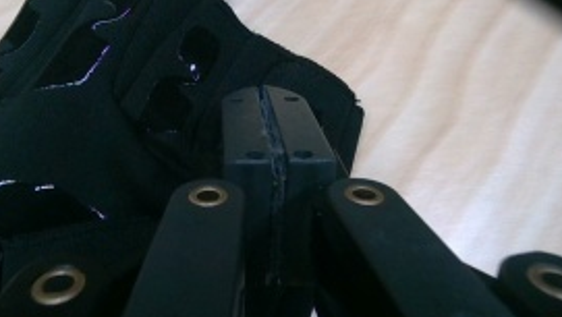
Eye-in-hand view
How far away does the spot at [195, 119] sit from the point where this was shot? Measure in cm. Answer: around 10.5 cm
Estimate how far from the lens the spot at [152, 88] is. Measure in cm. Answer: around 10.3 cm
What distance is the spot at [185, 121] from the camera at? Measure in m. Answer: around 0.103 m
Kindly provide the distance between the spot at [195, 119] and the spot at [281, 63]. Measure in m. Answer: around 0.029 m
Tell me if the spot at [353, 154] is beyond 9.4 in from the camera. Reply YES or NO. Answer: NO
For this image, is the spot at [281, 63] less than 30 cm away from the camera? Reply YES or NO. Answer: YES
